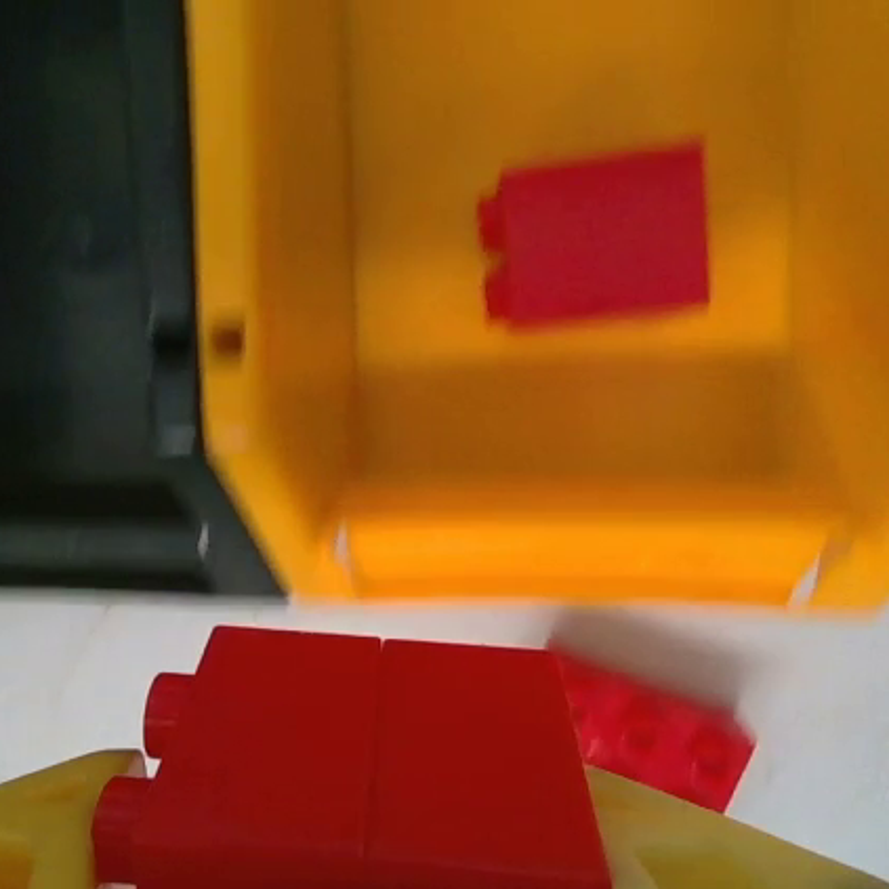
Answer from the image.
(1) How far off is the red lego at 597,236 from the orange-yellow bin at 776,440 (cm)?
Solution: About 7 centimeters, straight-line.
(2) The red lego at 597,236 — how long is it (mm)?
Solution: Looks like 43 millimeters.
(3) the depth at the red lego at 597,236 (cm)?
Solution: Roughly 16 centimeters.
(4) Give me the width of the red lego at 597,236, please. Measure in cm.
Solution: My estimate is 3 centimeters.
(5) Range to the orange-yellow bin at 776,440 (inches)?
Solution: 7 inches.
